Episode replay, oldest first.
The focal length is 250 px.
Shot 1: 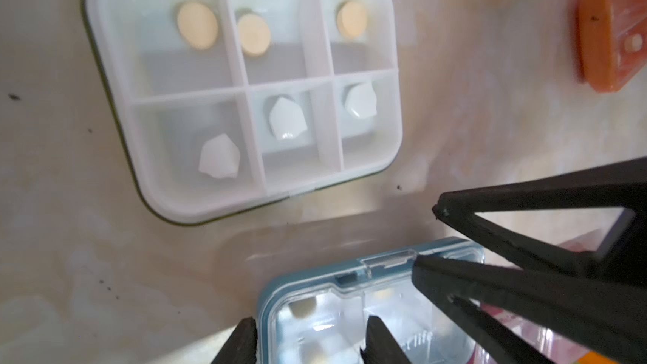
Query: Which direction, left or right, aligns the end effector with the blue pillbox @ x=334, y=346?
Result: right
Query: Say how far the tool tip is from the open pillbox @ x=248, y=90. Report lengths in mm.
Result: 84 millimeters
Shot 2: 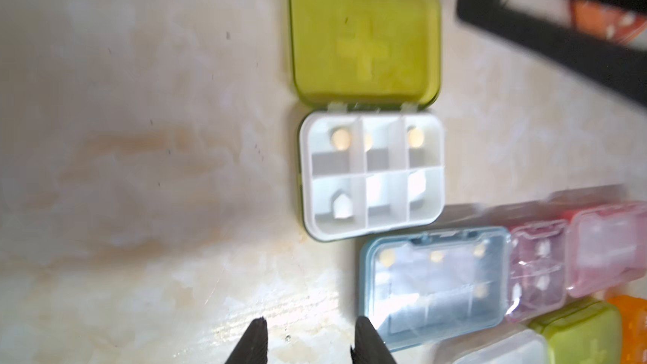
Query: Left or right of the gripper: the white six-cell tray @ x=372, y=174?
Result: right
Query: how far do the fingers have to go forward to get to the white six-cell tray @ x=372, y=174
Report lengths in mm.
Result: 85 millimeters
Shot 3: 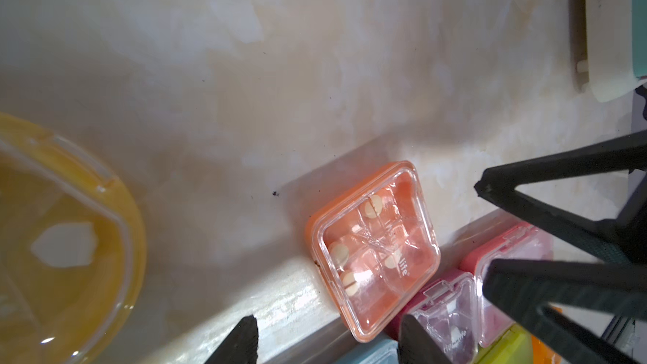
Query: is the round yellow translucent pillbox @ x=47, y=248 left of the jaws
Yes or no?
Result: yes
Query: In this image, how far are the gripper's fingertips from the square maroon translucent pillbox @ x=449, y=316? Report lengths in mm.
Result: 107 millimeters
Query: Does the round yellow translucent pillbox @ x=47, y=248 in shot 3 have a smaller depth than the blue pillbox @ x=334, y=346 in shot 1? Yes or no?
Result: yes
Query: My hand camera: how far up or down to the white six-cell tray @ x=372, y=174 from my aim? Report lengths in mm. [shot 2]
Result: 26 millimeters up
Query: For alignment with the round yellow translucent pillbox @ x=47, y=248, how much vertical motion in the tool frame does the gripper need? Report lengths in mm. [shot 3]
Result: 42 millimeters up
